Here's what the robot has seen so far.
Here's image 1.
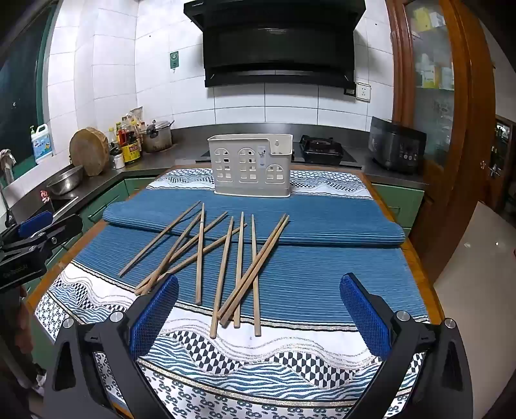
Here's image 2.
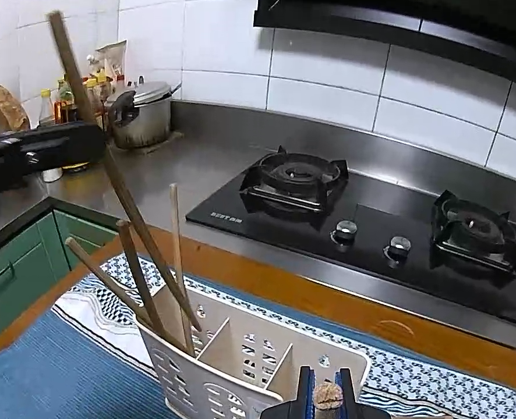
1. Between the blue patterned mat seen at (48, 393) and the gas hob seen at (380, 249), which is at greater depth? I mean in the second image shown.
The gas hob.
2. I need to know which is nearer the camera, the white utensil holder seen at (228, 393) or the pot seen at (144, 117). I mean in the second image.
Should be the white utensil holder.
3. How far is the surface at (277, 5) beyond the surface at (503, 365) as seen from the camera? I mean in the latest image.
The surface at (277, 5) is farther by 0.48 metres.
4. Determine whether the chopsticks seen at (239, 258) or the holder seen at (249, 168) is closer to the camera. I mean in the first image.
That would be the chopsticks.
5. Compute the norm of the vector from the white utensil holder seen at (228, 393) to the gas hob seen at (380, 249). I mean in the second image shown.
roughly 0.50 metres
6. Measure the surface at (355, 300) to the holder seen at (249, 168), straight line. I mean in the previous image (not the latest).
Estimated: 0.40 metres.
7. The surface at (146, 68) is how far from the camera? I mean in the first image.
About 0.97 metres from the camera.
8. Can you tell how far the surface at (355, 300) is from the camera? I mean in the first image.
Depth: 0.09 metres.
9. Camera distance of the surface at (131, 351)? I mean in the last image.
About 0.42 metres.
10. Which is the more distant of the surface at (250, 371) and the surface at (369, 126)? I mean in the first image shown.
The surface at (369, 126) is the farther one.
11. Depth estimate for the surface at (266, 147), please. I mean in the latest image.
Roughly 1.11 metres from the viewpoint.
